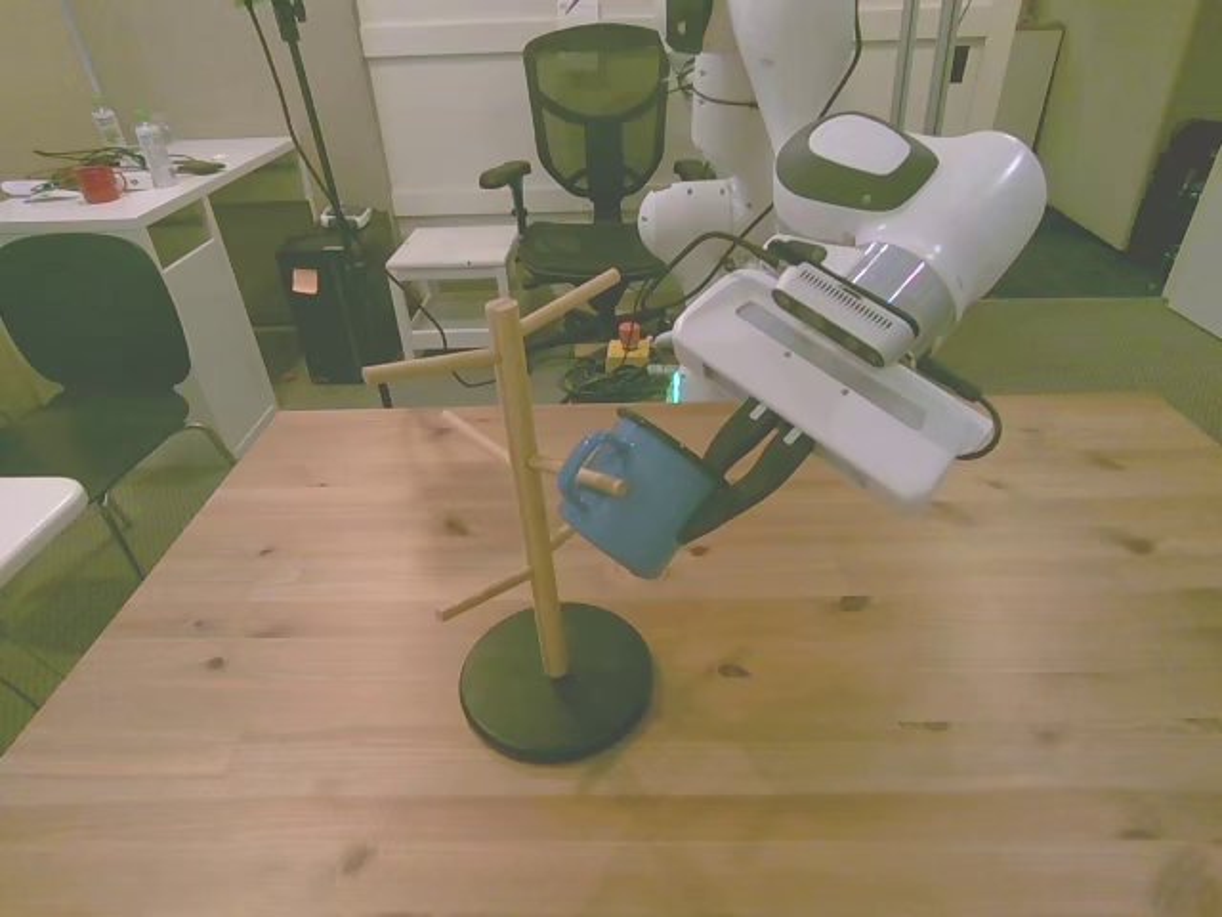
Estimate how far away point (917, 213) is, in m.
0.486
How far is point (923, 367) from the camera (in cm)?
47.8
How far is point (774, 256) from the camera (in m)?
0.503
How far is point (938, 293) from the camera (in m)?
0.465
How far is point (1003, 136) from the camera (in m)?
0.504
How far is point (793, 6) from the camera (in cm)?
61.9
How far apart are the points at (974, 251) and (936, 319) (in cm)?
5.3
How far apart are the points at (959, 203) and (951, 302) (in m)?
0.065
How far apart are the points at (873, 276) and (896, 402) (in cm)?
8.1
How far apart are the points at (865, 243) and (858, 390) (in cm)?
10.5
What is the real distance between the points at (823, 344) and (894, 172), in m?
0.121
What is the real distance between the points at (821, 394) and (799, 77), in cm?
34.4
